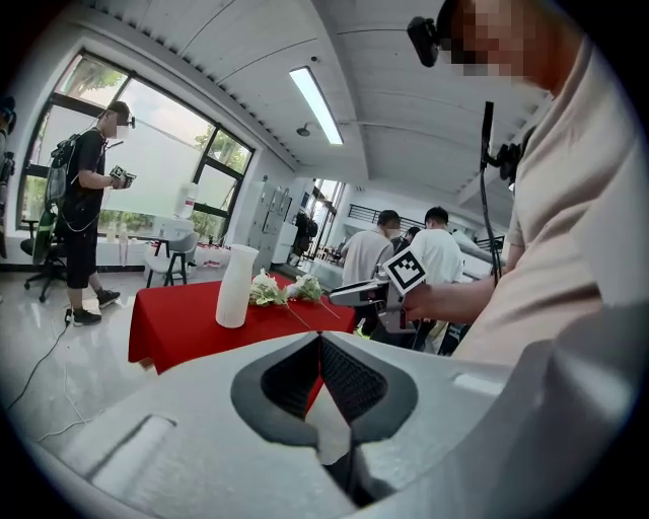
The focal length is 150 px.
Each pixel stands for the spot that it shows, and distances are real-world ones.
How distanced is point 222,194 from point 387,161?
3267mm

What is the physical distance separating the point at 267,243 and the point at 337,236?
7.867 ft

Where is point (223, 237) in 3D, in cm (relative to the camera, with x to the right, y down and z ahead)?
(-206.0, -42.0, 292.9)

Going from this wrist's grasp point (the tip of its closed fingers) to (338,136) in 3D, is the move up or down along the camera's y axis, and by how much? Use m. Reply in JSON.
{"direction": "up", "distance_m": 1.680}

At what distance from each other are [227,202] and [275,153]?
4.885 ft

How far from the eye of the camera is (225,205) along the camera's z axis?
2.80m

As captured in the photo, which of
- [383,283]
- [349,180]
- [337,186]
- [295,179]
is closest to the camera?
[383,283]

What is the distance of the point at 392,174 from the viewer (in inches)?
112.07

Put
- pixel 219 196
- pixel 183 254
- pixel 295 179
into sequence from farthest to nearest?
1. pixel 295 179
2. pixel 219 196
3. pixel 183 254

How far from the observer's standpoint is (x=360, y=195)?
491.9 cm

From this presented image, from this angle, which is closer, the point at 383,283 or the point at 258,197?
the point at 383,283

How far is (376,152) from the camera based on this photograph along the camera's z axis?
2328 mm

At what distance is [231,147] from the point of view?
235.9 centimetres

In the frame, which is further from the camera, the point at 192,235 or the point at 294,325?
the point at 192,235

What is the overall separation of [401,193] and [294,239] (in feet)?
9.11

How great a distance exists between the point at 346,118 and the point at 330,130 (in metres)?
0.35

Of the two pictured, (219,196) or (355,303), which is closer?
(355,303)

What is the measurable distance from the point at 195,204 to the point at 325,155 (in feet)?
8.99

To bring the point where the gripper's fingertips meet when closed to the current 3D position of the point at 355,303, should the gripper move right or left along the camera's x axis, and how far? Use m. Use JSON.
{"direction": "right", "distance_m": 0.058}

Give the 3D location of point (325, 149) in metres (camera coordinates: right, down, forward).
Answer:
(0.078, -2.167, 2.713)

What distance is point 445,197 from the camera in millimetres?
2557

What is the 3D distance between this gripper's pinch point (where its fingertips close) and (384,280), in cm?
20.1

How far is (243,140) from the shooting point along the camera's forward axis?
2.42m

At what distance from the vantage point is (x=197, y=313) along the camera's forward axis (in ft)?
1.27

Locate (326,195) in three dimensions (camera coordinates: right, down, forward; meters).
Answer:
(0.152, -1.953, 4.605)

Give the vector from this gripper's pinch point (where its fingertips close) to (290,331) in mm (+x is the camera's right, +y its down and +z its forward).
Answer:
(-113, 202, 381)

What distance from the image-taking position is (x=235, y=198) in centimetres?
286.0
